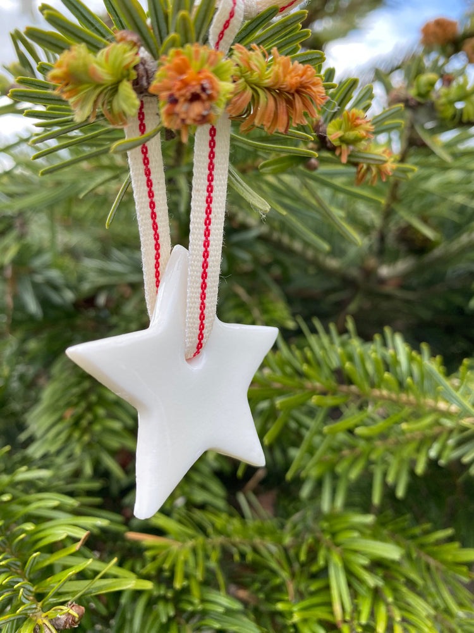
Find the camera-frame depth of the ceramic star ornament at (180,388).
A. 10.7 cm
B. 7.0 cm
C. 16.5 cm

C

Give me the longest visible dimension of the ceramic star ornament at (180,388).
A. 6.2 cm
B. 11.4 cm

A

